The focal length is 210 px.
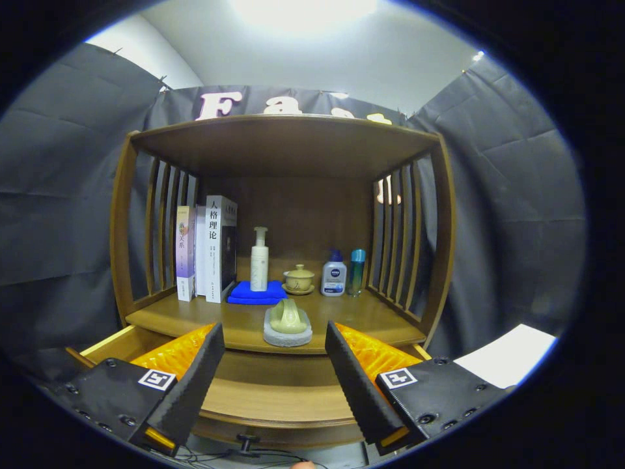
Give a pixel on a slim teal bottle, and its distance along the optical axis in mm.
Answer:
(356, 272), 537 mm

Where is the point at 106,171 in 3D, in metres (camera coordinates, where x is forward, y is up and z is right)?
(0.576, 0.353, -0.903)

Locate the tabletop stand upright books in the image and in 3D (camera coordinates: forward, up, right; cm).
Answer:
(208, 251), at (41.1, -3.9, -21.9)

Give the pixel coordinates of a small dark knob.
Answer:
(247, 441)

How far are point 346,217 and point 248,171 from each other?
12.51 inches

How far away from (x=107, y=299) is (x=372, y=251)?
1.07 meters

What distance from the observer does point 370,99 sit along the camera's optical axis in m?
1.43

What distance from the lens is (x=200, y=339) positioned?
105mm

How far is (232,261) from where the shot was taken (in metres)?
0.53

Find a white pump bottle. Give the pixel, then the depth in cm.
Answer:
[260, 259], 50.1 cm

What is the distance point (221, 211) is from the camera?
0.42 meters

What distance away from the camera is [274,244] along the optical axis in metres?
0.61

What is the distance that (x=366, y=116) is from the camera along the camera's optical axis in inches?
52.85

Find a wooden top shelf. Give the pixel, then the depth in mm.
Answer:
(286, 140), 352 mm

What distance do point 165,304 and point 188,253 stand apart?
13.9 centimetres

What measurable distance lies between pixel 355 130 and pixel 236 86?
132.4 cm

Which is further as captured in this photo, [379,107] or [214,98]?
[379,107]

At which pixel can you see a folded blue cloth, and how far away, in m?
(250, 297), 0.438 m

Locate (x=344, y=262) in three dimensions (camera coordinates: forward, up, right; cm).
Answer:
(62.4, -9.3, 9.7)

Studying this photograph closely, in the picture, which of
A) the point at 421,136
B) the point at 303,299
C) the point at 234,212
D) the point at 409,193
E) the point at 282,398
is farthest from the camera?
the point at 234,212

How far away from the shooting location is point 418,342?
284 mm

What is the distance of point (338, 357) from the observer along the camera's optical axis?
11.0cm

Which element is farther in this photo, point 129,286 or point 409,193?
point 409,193
